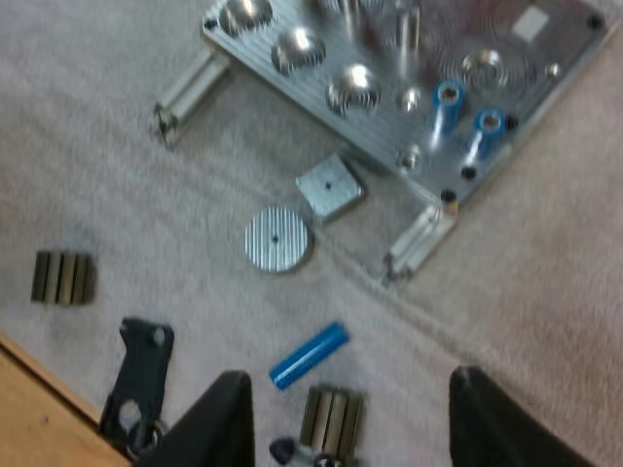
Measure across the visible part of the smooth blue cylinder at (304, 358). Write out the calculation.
Physical span: about 6.4 cm
Edge pixels: (274, 382), (343, 329)
Apparent span = sqrt((343 - 274)^2 + (382 - 329)^2) = 87 px
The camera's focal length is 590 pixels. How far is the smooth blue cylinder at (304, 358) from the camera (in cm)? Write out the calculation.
Distance from the camera = focal length * physical span / apparent span = 590 * 6.4 / 87 = 43.4 cm
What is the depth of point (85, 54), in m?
0.52
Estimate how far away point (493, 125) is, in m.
0.37
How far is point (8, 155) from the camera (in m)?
0.51
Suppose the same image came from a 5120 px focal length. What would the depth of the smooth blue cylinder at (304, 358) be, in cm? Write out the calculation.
Distance from the camera = focal length * physical span / apparent span = 5120 * 6.4 / 87 = 376.6 cm
